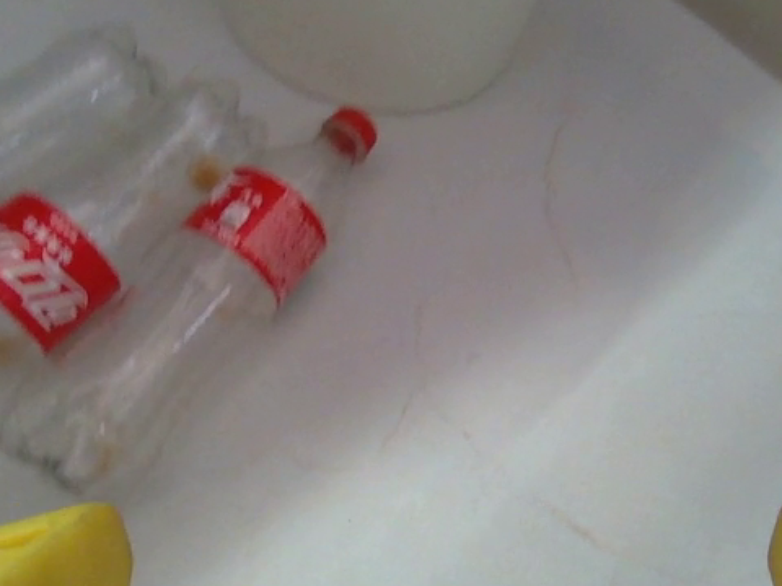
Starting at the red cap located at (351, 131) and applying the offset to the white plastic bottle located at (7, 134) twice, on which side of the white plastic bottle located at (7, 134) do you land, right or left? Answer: Left.
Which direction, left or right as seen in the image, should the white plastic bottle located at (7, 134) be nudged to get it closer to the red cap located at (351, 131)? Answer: Right.
